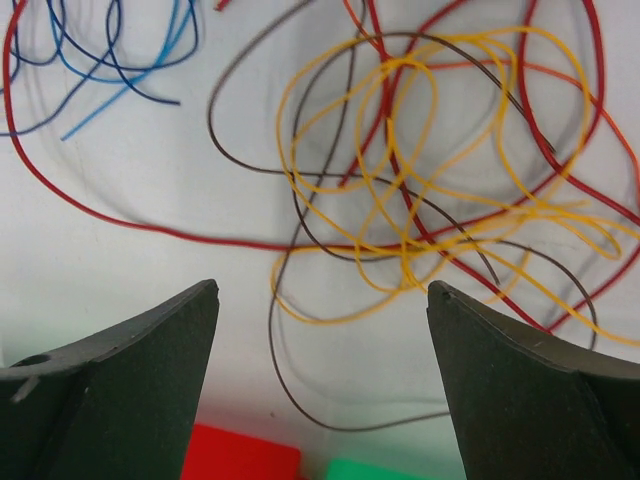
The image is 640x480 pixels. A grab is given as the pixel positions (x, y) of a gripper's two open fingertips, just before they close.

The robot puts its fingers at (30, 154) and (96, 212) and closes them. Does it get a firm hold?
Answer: No

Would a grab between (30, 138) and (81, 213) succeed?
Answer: No

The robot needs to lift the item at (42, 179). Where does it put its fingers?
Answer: [[49, 196], [69, 161]]

